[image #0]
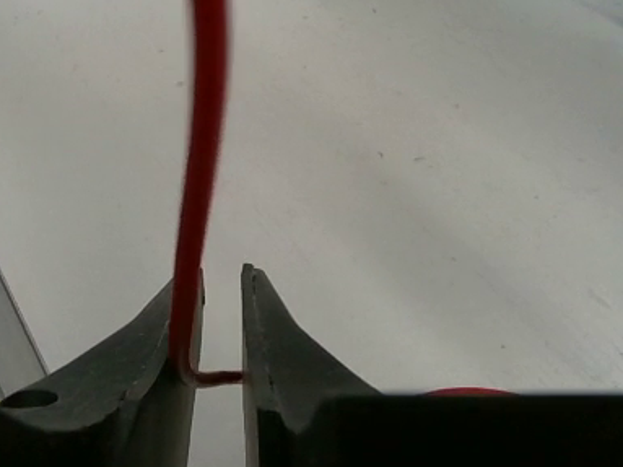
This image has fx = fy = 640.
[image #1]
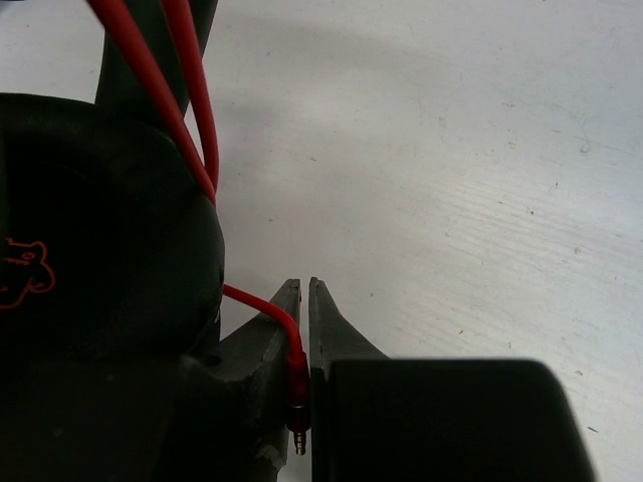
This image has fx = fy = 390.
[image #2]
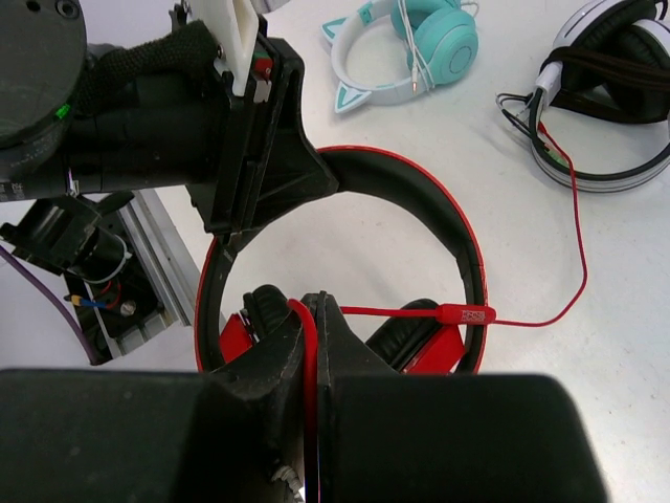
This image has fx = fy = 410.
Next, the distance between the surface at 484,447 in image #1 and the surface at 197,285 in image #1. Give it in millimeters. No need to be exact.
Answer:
Roughly 79mm.
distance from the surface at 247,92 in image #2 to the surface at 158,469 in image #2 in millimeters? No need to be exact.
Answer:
About 157mm apart.
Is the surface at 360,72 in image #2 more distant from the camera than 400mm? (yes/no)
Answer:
yes
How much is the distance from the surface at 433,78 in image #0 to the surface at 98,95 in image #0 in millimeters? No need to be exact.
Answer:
~191mm
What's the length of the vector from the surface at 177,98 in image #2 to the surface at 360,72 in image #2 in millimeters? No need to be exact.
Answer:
About 451mm.
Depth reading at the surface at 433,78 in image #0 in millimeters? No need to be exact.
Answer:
It's 362mm away.
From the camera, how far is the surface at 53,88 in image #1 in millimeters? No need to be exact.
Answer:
About 283mm from the camera.
